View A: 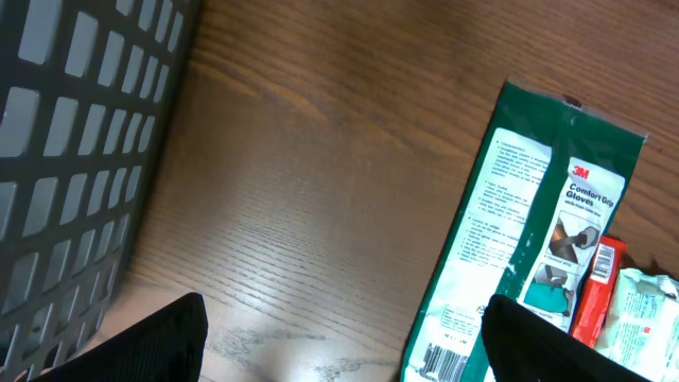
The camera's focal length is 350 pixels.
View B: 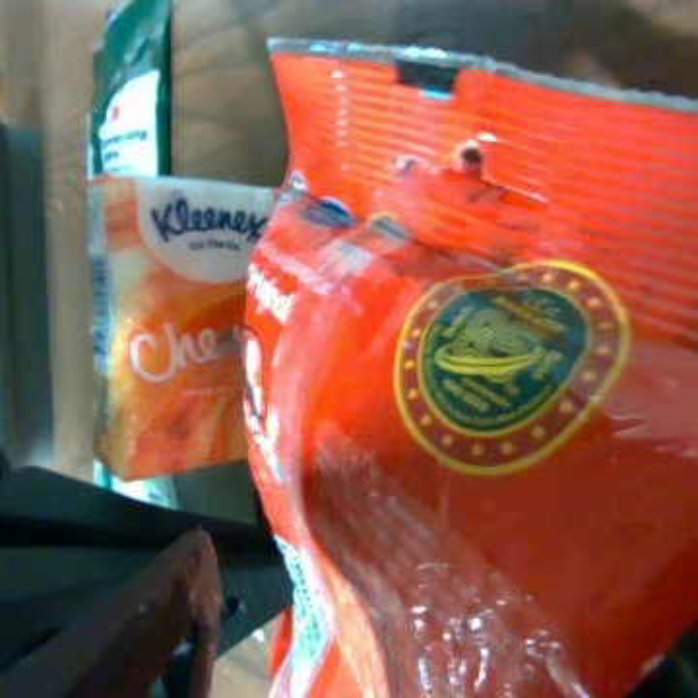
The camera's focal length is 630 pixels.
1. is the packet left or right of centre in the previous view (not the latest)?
right
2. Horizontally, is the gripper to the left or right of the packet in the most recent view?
left
